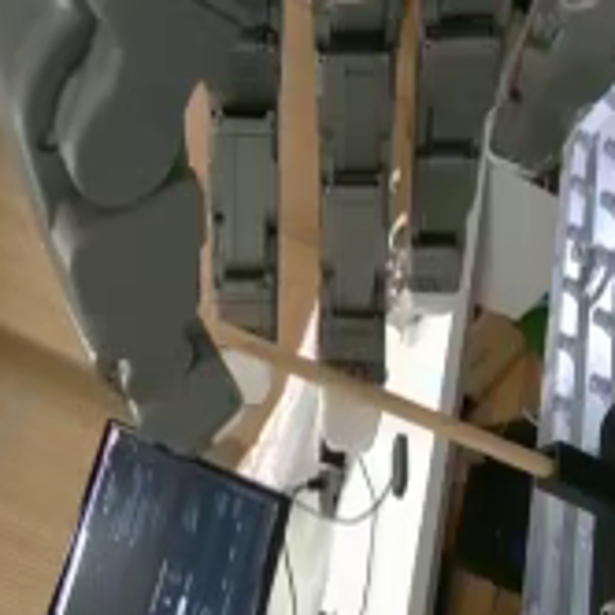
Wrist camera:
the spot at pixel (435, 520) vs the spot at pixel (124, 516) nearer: spot at pixel (435, 520)
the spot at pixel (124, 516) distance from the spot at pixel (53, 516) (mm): 1810
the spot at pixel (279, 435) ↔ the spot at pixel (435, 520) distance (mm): 475
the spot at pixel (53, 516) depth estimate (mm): 2335
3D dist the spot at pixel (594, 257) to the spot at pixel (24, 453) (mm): 2660
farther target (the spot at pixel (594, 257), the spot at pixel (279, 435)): spot at pixel (279, 435)
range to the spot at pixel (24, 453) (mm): 2392
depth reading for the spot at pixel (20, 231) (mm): 2659
